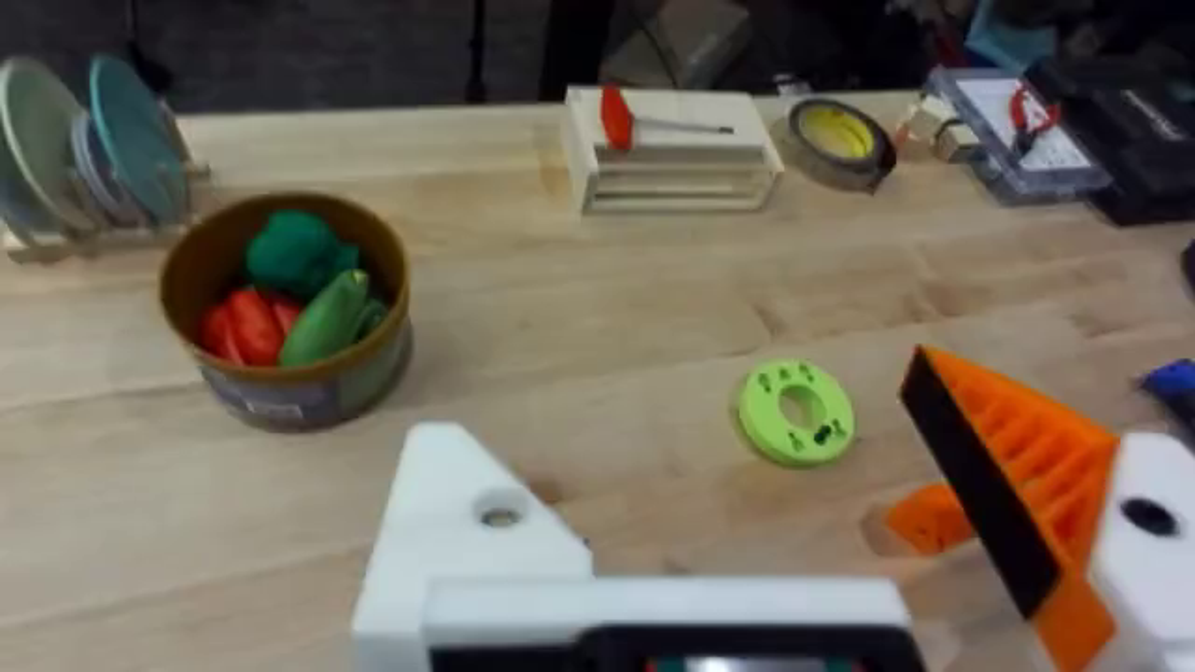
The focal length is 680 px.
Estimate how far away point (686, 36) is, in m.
2.164
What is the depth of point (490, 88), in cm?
200.6
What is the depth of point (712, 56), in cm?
217.5
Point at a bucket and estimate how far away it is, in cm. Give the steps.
Position in the image: (288, 398)
Opposite edges: (279, 195), (291, 430)
Size in the image = √((291 − 279)² + (430 − 195)²) = 235 px
Actual size ≈ 15.1 cm
Distance from the camera = focal length × actual size / size in the image = 680 × 15.1 / 235 = 43.7 cm
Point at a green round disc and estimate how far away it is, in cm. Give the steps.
Position in the image: (807, 445)
Opposite edges: (738, 413), (852, 413)
Size in the image = 852 − 738 = 114 px
Actual size ≈ 9.0 cm
Distance from the camera = focal length × actual size / size in the image = 680 × 9.0 / 114 = 53.7 cm
